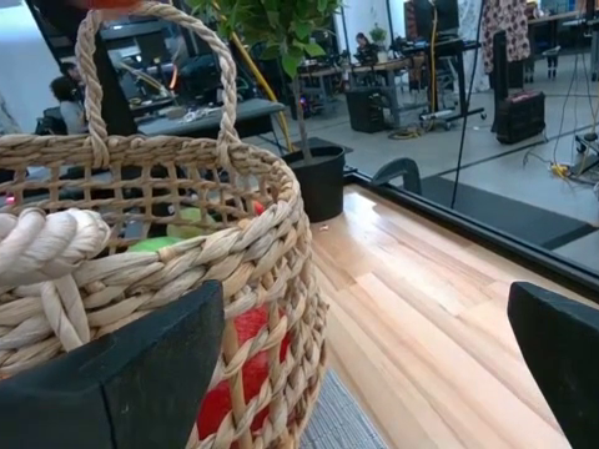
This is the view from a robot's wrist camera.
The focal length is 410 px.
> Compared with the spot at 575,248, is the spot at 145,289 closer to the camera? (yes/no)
Yes.
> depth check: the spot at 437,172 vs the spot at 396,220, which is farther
spot at 437,172
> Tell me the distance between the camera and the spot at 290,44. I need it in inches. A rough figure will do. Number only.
23
